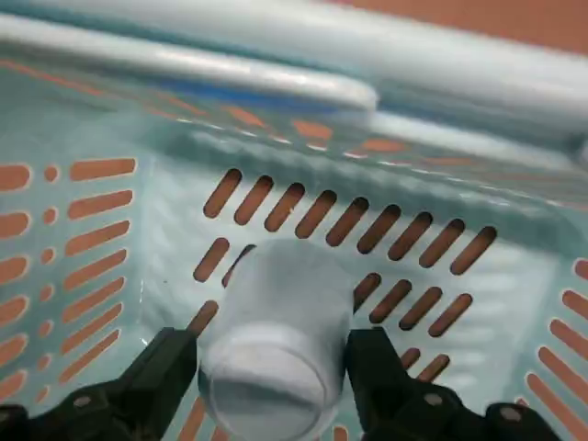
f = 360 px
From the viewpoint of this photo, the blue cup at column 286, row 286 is 140mm away.
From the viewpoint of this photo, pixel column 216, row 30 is 45mm away.
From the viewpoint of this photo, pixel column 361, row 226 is 202mm away.
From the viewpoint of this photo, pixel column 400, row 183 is 194mm away.
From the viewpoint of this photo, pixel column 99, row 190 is 164mm away.
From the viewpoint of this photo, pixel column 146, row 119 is 180mm away.
